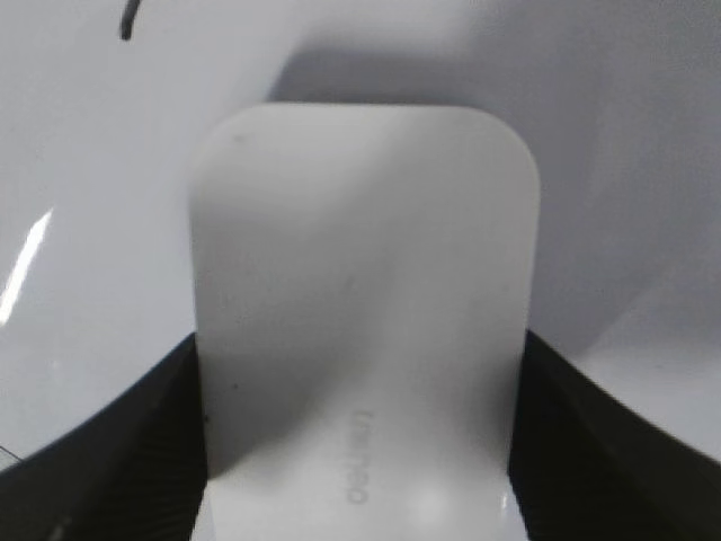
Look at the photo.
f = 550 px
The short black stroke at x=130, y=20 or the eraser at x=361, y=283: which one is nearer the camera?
The eraser.
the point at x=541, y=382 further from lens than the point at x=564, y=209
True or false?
False.
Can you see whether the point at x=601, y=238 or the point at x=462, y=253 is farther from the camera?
The point at x=601, y=238.
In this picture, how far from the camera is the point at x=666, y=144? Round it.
Roughly 12 centimeters.
